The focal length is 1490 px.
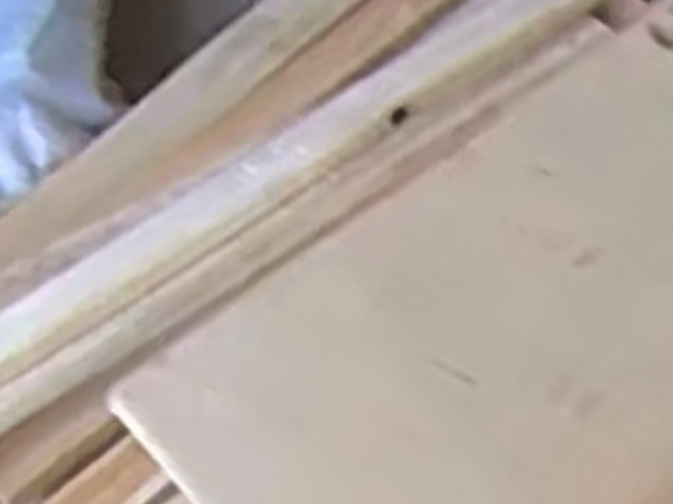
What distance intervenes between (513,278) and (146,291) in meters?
0.543

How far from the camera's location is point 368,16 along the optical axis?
1.380 m

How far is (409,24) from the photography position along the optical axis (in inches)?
54.11

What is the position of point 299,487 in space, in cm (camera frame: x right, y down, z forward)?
(-1.2, 8.0, 50.8)

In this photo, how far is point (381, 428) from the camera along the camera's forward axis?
0.512 meters

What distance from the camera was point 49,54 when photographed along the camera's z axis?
133.4cm

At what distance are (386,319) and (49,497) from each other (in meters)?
0.529

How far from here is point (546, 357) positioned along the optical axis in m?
0.523

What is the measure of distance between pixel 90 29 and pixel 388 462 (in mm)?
951

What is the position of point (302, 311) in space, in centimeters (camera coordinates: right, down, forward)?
(-1.2, 2.1, 53.0)

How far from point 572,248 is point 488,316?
4.8 cm

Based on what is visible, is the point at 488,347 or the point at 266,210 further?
the point at 266,210

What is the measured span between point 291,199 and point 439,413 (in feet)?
1.919

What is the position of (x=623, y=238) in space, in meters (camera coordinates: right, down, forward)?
(0.109, -0.006, 0.559)

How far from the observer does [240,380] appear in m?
0.532

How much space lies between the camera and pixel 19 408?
104.0cm

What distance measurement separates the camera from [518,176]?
56.5 cm

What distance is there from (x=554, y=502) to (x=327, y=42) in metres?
0.912

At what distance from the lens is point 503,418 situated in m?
0.511
